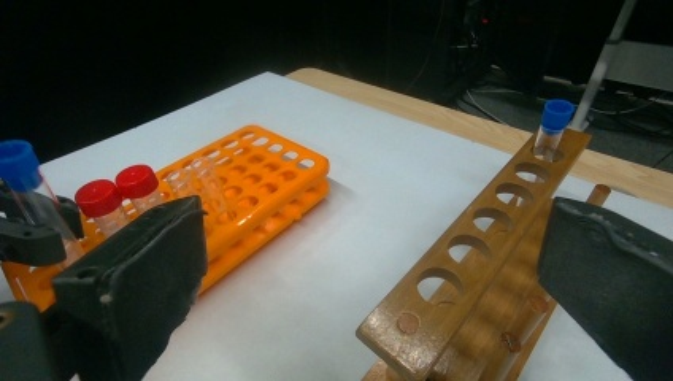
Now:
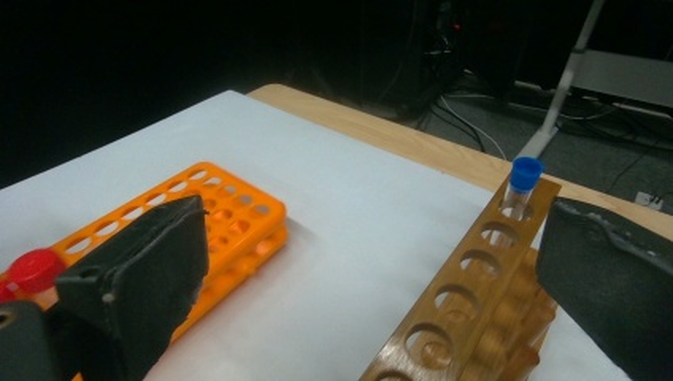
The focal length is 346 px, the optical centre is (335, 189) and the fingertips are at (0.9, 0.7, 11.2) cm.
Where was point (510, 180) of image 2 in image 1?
[541, 124]
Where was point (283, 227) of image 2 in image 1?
[325, 181]
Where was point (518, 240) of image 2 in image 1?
[547, 178]
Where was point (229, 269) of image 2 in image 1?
[277, 212]
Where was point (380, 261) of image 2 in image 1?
[413, 214]
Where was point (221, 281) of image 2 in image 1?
[270, 223]
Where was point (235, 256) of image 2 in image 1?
[281, 202]
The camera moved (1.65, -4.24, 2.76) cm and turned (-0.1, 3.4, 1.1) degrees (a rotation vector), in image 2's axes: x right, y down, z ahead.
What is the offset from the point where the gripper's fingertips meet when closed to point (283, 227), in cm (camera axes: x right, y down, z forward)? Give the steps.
Same point in image 1: (325, 181)
Lens distortion: small
With the camera's turn undone = (325, 181) rotated by (0.1, -3.4, -1.1) degrees = (304, 181)
Disparity in y = 181 - 227 = -46 px
Pixels from centre = 181 - 189 = -8 px
Depth = (focal length * move down - pixels from centre * move ahead) / disparity = (346 * (-4.24) - (-8) * 2.76) / (-46) = (-1467.04 - (-22.08)) / (-46) = -1444.96 / (-46) = 31.4 cm
Right of the camera = (x - centre x) * depth / focal length = (283 - 335) * 31.4 / 346 = -4.7 cm
Down from the camera = (y - centre y) * depth / focal length = (227 - 189) * 31.4 / 346 = 3.4 cm
From the fingertips = (right, down, depth) - fingertips = (-4.7, 3.4, 31.4) - (0.9, 0.7, 11.2) = (-5.6, 2.7, 20.2) cm
Between the fingers? no
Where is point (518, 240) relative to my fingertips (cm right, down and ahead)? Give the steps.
Same point in image 1: (547, 178)
Lens distortion: small
With the camera's turn undone = (547, 178) rotated by (0.1, -3.4, -1.1) degrees = (519, 174)
Disparity in y = 174 - 240 = -66 px
Pixels from centre = 174 - 189 = -15 px
Depth = (focal length * move down - pixels from centre * move ahead) / disparity = (346 * (-4.24) - (-15) * 2.76) / (-66) = (-1467.04 - (-41.4)) / (-66) = -1425.64 / (-66) = 21.6 cm
Right of the camera = (x - centre x) * depth / focal length = (518 - 335) * 21.6 / 346 = 11.4 cm
Down from the camera = (y - centre y) * depth / focal length = (240 - 189) * 21.6 / 346 = 3.2 cm
From the fingertips = (right, down, depth) - fingertips = (11.4, 3.2, 21.6) - (0.9, 0.7, 11.2) = (10.5, 2.5, 10.4) cm
Between the fingers? no
